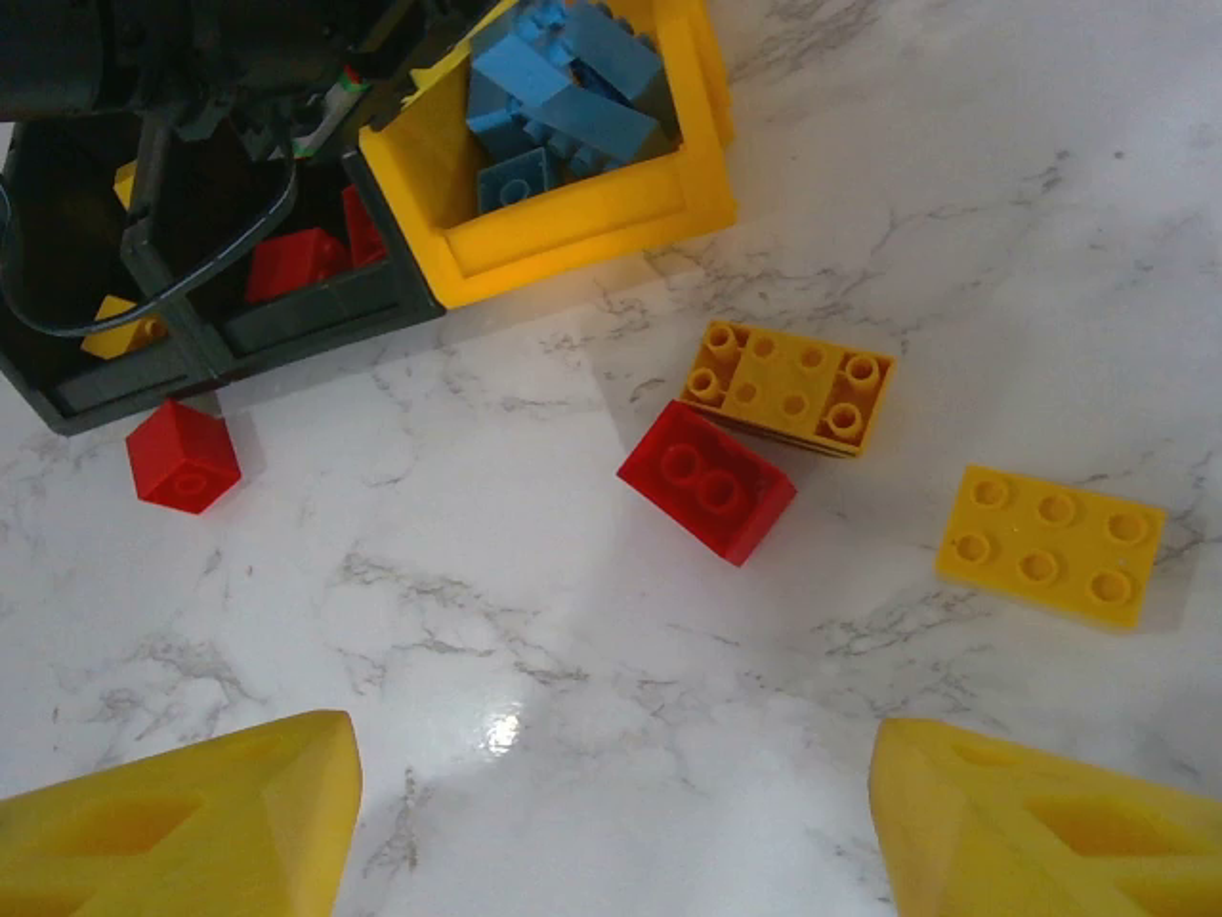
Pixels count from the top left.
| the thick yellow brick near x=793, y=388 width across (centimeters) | 3 |
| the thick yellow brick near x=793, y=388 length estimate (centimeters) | 6 |
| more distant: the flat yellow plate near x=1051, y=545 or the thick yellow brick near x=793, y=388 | thick yellow brick |
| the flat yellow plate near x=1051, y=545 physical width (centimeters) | 3 |
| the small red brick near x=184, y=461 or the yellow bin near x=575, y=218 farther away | small red brick |
